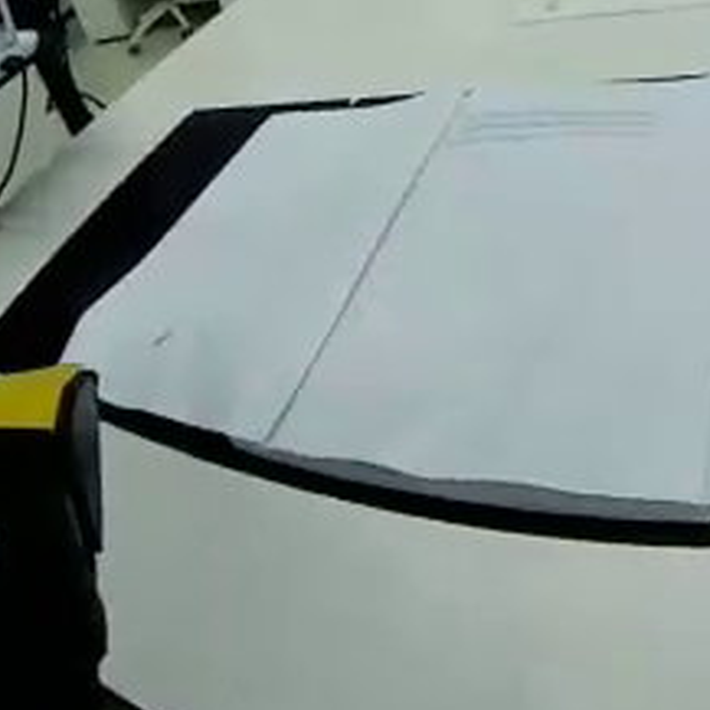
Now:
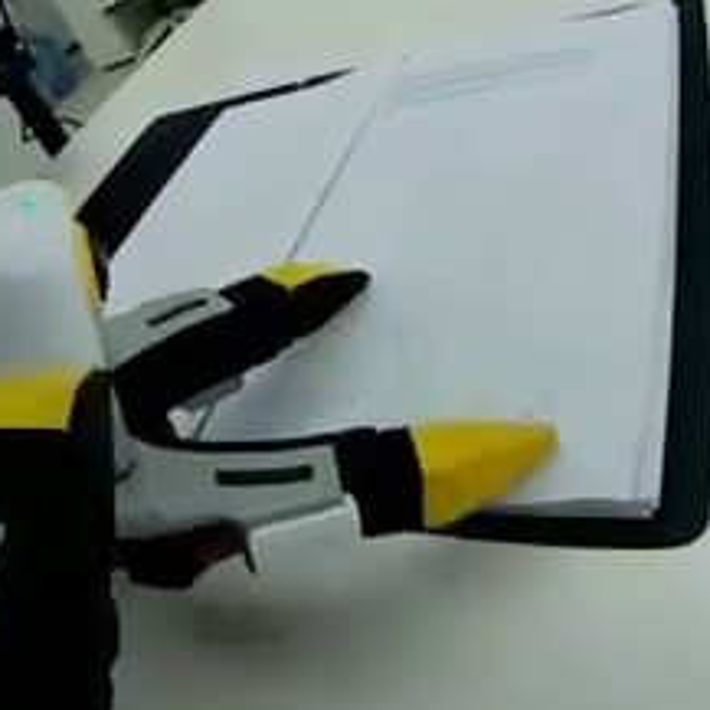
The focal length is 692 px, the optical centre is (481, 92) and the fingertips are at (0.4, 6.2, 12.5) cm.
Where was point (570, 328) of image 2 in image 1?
[636, 360]
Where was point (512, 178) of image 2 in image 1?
[578, 223]
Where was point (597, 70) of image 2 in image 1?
[655, 134]
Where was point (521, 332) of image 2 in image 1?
[590, 359]
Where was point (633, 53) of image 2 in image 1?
[690, 124]
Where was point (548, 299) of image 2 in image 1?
[613, 333]
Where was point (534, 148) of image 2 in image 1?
[599, 199]
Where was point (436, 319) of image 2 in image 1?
[506, 341]
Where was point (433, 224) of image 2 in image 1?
[500, 255]
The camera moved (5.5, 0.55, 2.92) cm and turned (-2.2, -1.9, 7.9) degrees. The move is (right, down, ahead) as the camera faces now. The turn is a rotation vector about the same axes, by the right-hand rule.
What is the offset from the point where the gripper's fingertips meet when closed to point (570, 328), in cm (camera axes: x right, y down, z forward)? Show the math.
Match in image 1: (636, 360)
Lens distortion: too large to triangulate
Depth ≈ 23.3 cm
Right of the camera ≈ 3.2 cm
Down from the camera ≈ 8.4 cm
Offset = (right, down, depth) - fingertips = (3.2, 8.4, 23.3) - (0.4, 6.2, 12.5) = (2.8, 2.2, 10.8) cm
Between the fingers? no
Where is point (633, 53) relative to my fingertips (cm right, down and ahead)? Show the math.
Match in image 1: (690, 124)
Lens distortion: small
With the camera's turn undone = (690, 124) rotated by (2.2, 1.9, -7.9) degrees = (716, 67)
Shift in x = 716 - 633 = 83 px
Pixels from centre = 716 - 481 = 235 px
Depth = (focal length * move right - pixels from centre * move ahead) / shift = (692 * 5.5 - 235 * 2.92) / 83 = (3806 - 686.2) / 83 = 3119.8 / 83 = 37.6 cm
Right of the camera = (x - centre x) * depth / focal length = (633 - 481) * 37.6 / 692 = 8.3 cm
Down from the camera = (y - centre y) * depth / focal length = (53 - 92) * 37.6 / 692 = -2.1 cm
Offset = (right, down, depth) - fingertips = (8.3, -2.1, 37.6) - (0.4, 6.2, 12.5) = (7.9, -8.3, 25.1) cm
Between the fingers? no
